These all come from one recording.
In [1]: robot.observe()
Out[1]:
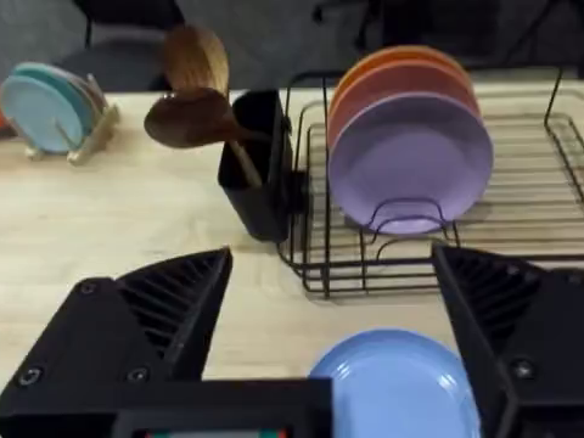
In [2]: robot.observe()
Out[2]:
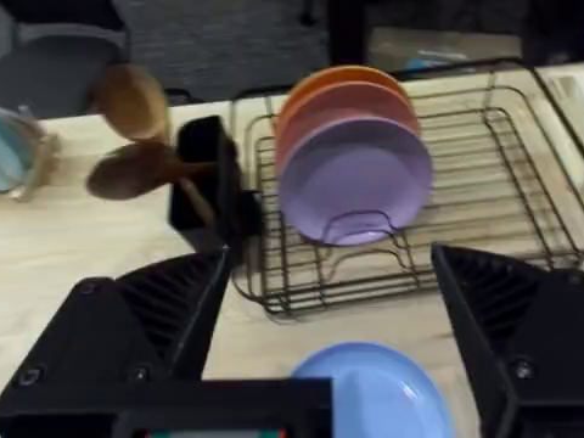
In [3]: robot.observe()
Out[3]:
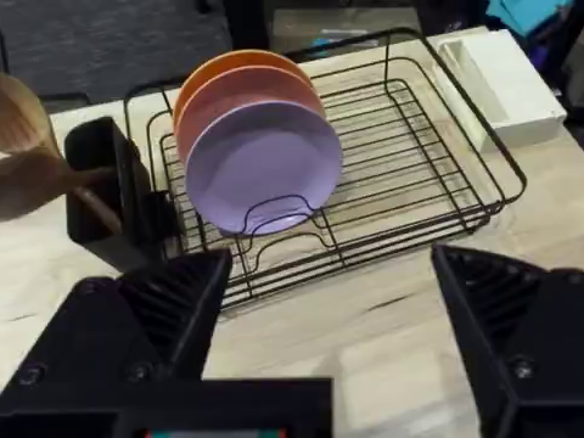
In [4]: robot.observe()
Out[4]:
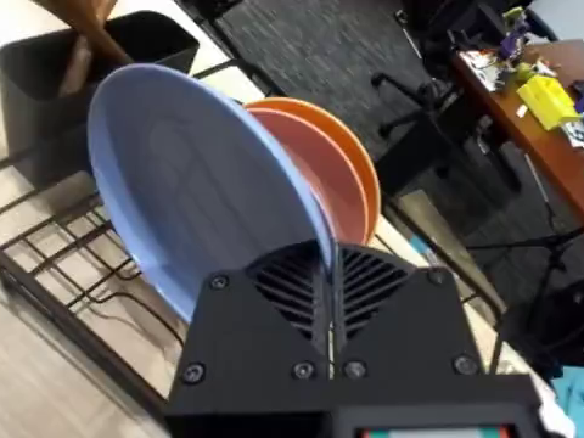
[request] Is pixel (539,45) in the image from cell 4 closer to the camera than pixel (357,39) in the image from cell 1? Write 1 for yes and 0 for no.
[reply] 1
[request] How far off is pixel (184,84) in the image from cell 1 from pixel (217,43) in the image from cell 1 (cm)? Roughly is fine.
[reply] 6 centimetres.
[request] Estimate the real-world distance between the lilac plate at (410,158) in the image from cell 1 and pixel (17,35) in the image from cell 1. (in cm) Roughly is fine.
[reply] 316 centimetres.
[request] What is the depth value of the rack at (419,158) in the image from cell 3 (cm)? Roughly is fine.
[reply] 60 centimetres.
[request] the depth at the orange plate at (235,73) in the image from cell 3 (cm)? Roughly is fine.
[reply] 46 centimetres.
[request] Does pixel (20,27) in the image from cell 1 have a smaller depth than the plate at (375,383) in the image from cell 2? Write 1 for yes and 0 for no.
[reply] 0
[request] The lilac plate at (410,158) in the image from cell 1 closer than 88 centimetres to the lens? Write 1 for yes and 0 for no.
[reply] 1
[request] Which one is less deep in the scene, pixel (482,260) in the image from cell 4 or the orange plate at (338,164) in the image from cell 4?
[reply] The orange plate at (338,164) in the image from cell 4.
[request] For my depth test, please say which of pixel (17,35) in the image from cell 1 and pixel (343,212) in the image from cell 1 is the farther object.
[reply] Pixel (17,35) in the image from cell 1.
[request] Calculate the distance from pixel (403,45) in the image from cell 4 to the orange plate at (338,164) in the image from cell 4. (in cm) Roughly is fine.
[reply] 295 centimetres.
